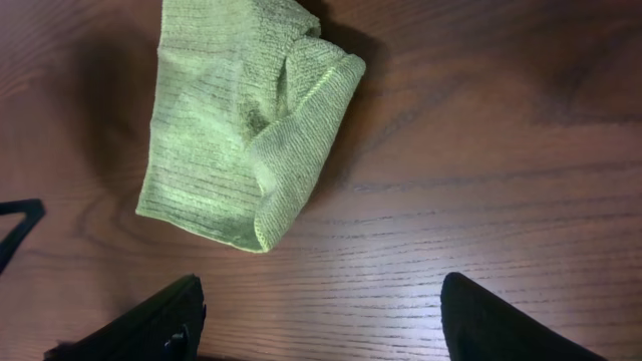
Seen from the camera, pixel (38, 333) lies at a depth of 53.7 centimetres.
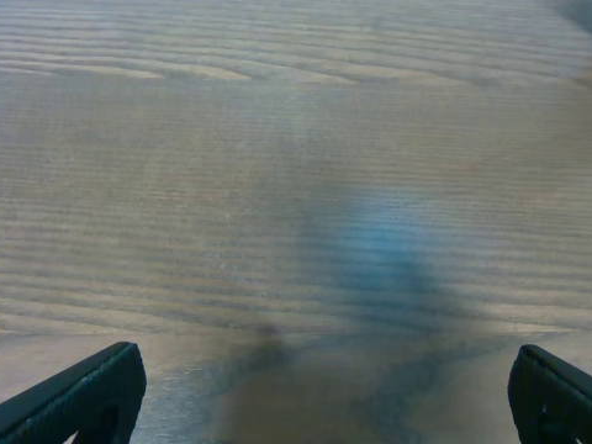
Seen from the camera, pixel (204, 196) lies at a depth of 23.3 centimetres.
